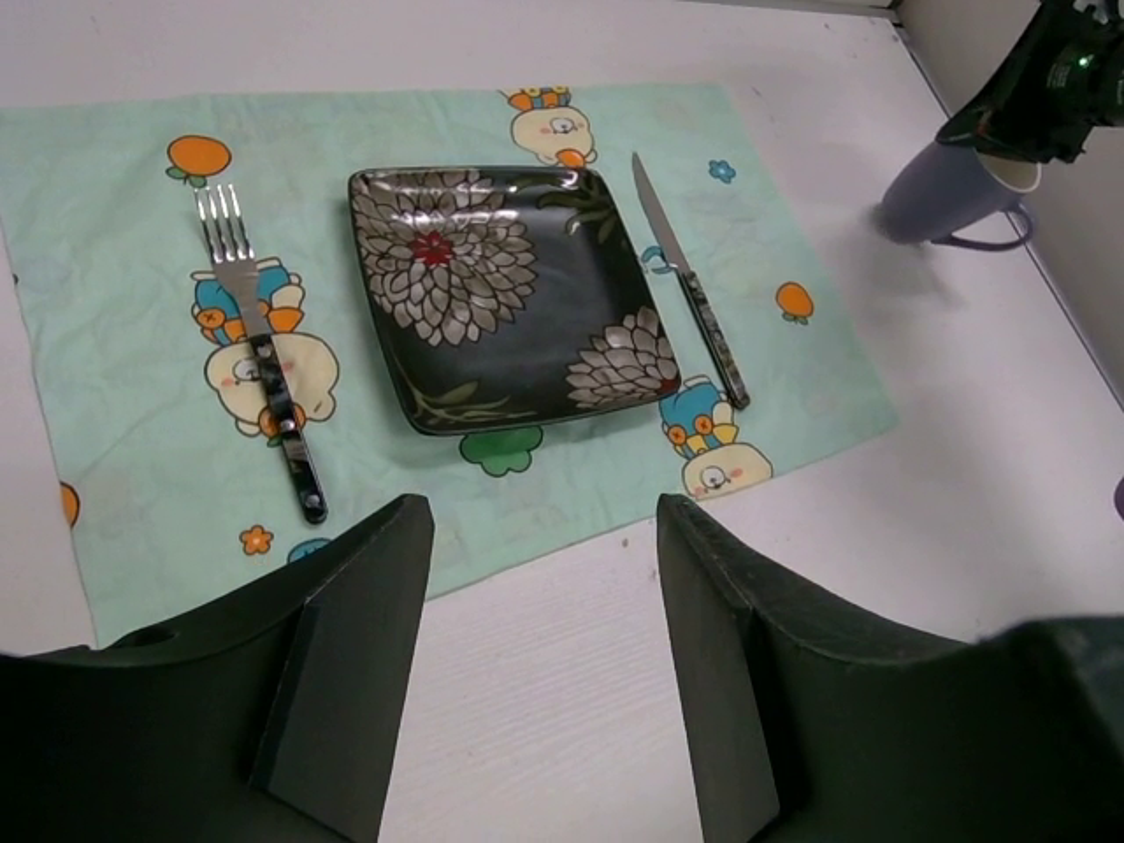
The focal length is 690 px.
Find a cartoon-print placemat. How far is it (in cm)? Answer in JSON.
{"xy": [178, 490], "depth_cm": 35.8}
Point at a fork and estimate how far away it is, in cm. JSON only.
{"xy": [223, 229], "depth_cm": 41.8}
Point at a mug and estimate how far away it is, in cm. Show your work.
Position in the image: (954, 185)
Edge pixels: (886, 189), (1024, 205)
Size in the image = √((1024 - 886)² + (205 - 189)²) = 139 px
True size ≈ 11.2 cm
Distance from the camera = focal length × true size / size in the image = 690 × 11.2 / 139 = 55.6 cm
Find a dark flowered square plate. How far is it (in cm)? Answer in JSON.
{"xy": [517, 317], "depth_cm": 46.2}
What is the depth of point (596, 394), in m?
0.451
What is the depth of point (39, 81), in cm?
41.7
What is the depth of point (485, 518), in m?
0.410
